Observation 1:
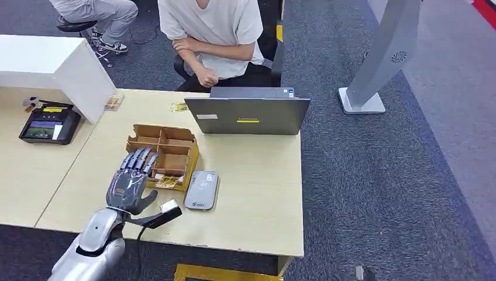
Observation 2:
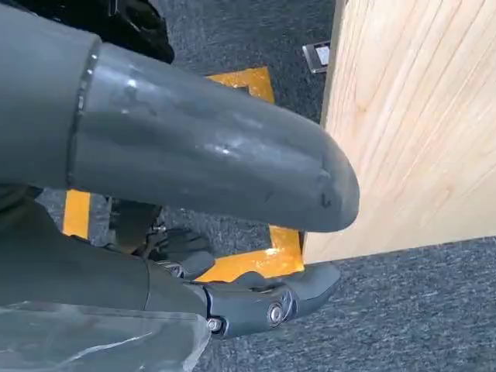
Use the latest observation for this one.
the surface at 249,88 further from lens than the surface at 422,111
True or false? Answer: True.
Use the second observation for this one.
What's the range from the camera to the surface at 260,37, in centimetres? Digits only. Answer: 102.5
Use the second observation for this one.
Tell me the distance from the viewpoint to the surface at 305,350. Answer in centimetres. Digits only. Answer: 61.6
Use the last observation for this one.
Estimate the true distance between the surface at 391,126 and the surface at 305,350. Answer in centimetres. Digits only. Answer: 48.2
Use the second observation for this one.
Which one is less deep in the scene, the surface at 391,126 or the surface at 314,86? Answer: surface at 391,126
